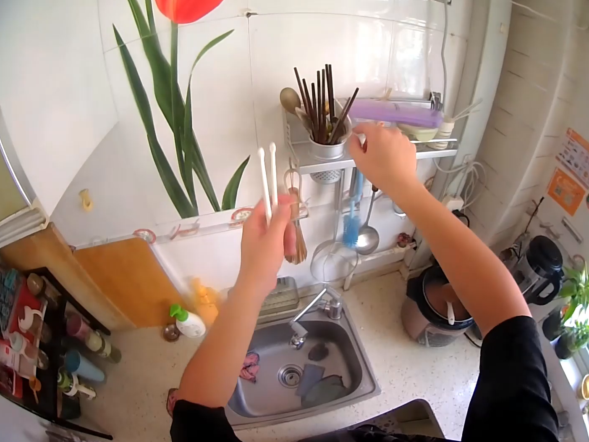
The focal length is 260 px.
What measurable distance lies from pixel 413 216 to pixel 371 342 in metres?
0.695

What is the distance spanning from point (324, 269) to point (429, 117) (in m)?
0.587

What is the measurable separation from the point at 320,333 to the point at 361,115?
0.858m

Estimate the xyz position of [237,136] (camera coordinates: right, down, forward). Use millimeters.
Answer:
(-125, -182, 532)

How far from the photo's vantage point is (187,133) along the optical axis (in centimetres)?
49.8

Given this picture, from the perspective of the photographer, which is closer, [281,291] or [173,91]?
[173,91]

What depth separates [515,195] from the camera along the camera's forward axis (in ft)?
1.967

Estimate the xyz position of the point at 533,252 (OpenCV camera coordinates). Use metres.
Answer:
(0.735, 0.106, 0.545)

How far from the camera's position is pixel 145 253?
68.6 cm

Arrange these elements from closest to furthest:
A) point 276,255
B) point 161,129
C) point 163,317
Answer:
point 276,255 → point 161,129 → point 163,317

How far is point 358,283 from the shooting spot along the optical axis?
103.5 centimetres

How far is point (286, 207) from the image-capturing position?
1.207 feet

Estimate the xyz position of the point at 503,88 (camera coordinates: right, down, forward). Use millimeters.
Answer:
(664, -423, 544)

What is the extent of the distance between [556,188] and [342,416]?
3.447 ft

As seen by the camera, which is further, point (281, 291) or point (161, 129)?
point (281, 291)

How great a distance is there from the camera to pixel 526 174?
1.766 feet

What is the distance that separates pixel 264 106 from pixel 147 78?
0.256 metres

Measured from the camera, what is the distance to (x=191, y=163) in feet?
1.789

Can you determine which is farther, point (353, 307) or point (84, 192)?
point (353, 307)

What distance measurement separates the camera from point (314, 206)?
730mm

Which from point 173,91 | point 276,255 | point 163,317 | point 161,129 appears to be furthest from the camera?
point 163,317

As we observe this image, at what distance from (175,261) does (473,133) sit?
38.54 inches

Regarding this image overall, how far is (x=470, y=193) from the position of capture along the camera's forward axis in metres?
0.734
